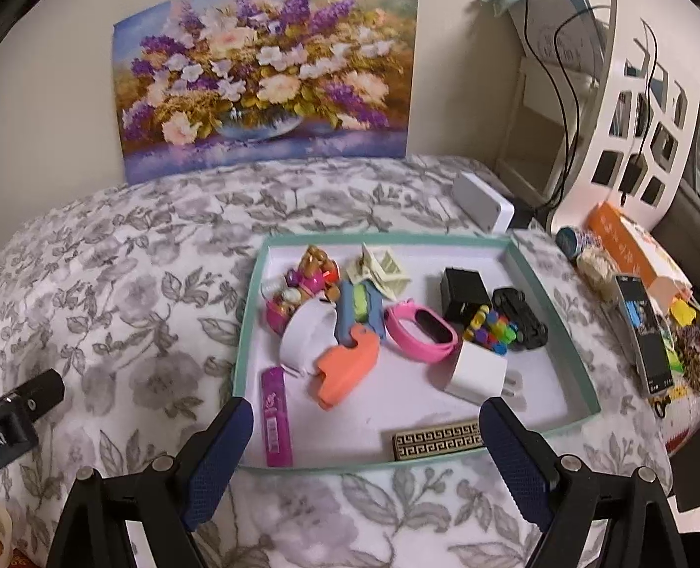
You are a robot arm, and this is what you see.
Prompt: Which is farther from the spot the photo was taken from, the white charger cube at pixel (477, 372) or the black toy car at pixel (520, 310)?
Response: The black toy car, by depth.

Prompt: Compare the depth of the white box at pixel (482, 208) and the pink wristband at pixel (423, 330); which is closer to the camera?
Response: The pink wristband is nearer.

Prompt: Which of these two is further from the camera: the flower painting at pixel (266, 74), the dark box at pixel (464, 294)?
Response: The flower painting is farther.

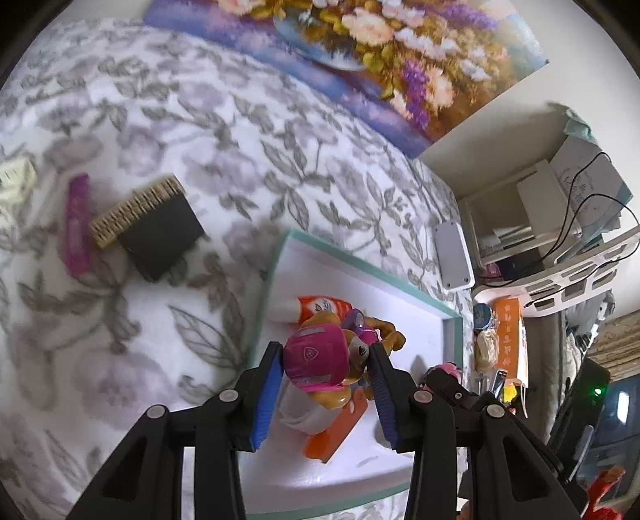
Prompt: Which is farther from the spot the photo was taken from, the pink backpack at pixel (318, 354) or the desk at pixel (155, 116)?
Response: The desk, by depth.

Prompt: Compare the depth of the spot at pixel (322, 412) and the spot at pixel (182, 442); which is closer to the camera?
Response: The spot at pixel (182, 442) is nearer.

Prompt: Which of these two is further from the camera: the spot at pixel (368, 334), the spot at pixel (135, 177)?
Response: The spot at pixel (135, 177) is farther.

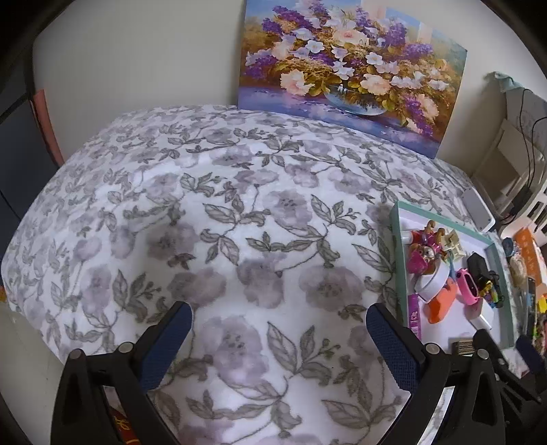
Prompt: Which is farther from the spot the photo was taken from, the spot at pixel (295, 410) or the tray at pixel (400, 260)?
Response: The tray at pixel (400, 260), by depth.

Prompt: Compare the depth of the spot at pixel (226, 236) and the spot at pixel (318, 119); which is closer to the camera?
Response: The spot at pixel (226, 236) is nearer.

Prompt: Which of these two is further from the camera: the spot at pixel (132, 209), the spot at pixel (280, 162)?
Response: The spot at pixel (280, 162) is farther.

